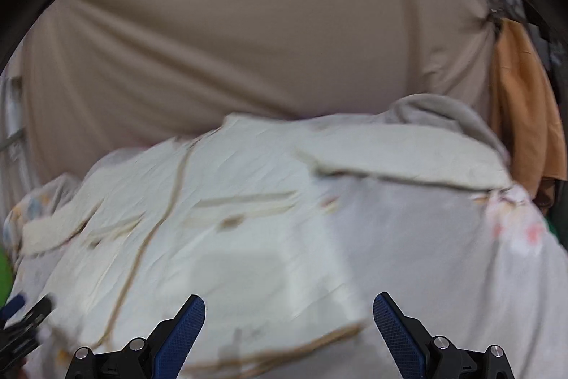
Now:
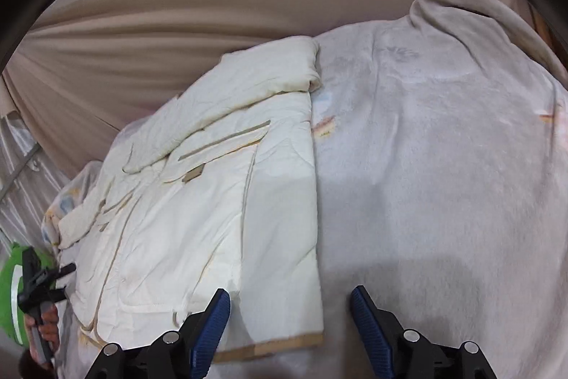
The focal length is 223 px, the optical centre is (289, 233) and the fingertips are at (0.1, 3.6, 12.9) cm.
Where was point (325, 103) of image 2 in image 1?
[326, 185]
